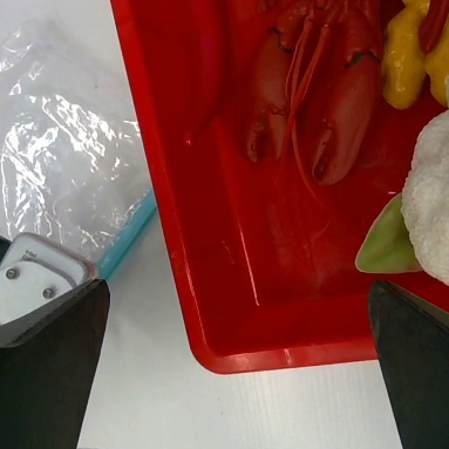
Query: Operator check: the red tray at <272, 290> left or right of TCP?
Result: Right
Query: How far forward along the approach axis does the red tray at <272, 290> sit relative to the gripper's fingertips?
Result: 10.2 centimetres
